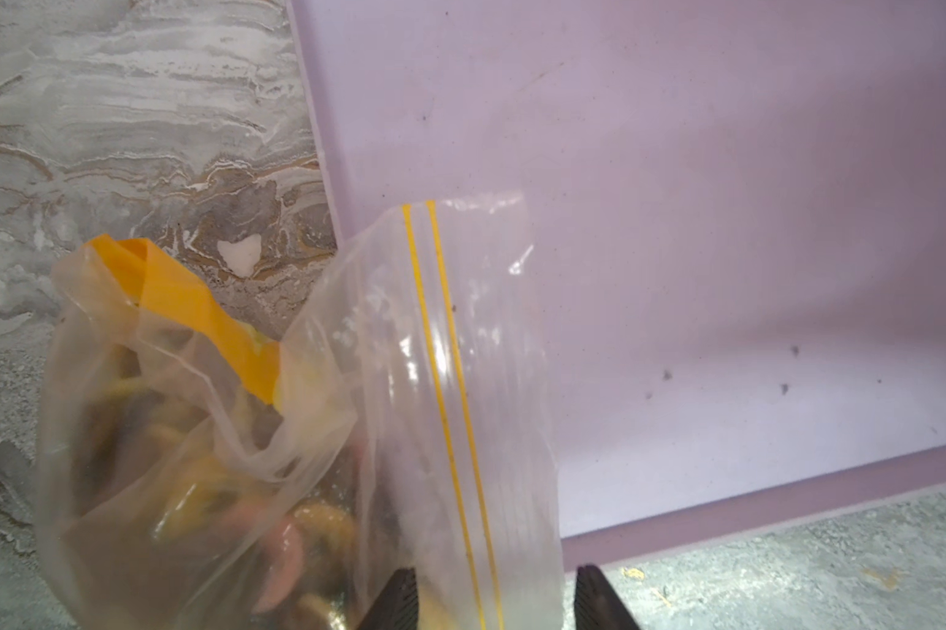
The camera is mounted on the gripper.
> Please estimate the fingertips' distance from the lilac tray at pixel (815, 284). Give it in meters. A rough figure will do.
The lilac tray is 0.16 m away.
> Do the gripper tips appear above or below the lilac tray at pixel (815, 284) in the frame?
The gripper tips appear below the lilac tray at pixel (815, 284) in the frame.
